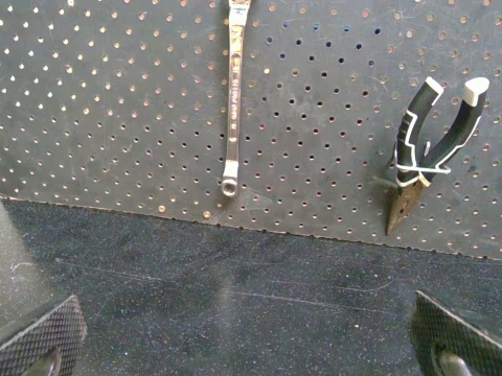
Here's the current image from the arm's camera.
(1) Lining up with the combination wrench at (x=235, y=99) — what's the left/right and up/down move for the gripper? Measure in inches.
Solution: Left 0.7 in / up 0.3 in.
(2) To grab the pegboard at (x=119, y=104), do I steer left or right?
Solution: Left.
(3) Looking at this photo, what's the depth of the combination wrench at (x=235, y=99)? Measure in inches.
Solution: Approximately 12.5 in.
